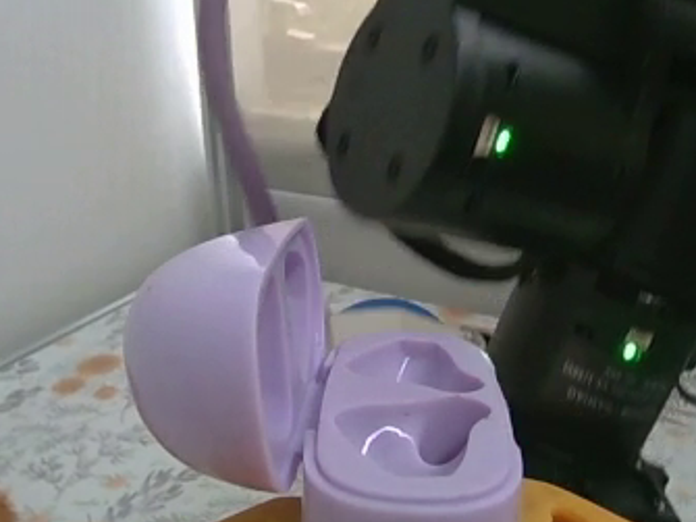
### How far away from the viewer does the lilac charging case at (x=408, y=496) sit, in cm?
6.8 cm

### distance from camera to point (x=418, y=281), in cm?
100.4 cm

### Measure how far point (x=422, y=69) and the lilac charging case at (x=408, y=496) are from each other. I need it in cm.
12.8 cm

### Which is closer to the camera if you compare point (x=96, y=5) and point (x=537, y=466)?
Point (x=537, y=466)

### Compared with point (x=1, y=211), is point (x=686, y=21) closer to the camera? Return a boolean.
True

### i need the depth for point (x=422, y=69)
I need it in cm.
17.9 cm

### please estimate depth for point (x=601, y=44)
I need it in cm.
18.9 cm

